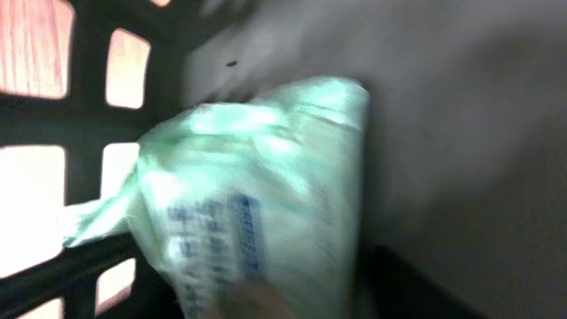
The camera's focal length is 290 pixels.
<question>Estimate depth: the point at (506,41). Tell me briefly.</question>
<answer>It's 8 centimetres away.</answer>
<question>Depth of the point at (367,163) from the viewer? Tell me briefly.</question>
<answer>Depth: 9 centimetres.</answer>
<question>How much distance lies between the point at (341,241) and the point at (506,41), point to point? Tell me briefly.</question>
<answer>Estimated: 8 centimetres.</answer>
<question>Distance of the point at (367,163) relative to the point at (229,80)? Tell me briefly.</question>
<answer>Best guess: 5 centimetres.</answer>
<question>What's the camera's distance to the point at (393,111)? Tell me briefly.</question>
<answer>That's 9 centimetres.</answer>
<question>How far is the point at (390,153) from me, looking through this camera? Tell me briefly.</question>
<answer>9 centimetres, roughly.</answer>
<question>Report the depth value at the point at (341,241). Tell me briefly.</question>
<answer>That's 7 centimetres.</answer>
